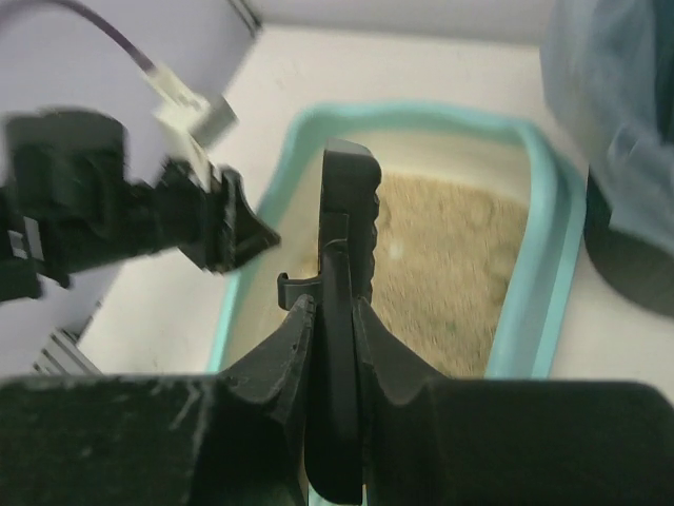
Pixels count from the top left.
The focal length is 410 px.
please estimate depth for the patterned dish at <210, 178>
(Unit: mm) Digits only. Not in this picture
